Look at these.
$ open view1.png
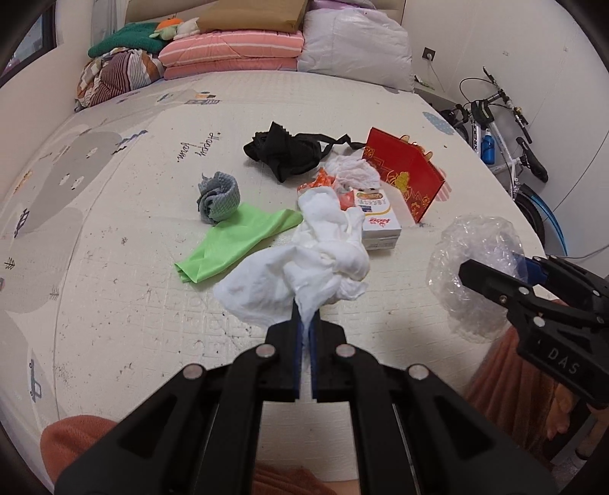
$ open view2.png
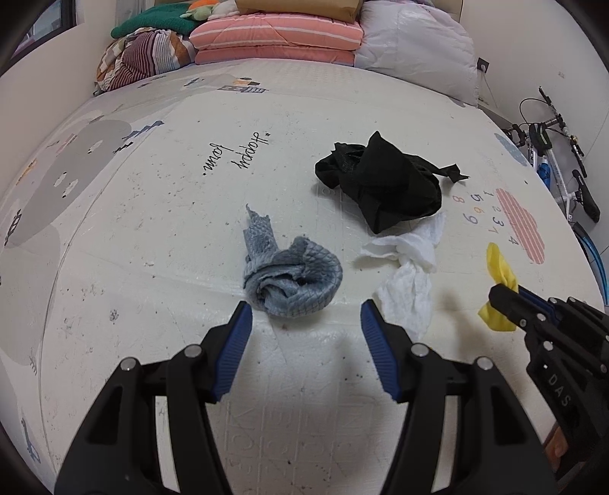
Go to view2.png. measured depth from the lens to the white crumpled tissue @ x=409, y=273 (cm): 17.9
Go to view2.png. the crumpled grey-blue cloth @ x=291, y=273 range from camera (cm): 13.3
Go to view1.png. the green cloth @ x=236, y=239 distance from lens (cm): 26.3
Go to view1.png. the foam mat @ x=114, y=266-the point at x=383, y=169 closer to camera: foam mat @ x=114, y=266
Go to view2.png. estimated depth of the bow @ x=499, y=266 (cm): 12.0
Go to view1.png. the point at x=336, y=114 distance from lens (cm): 52.0
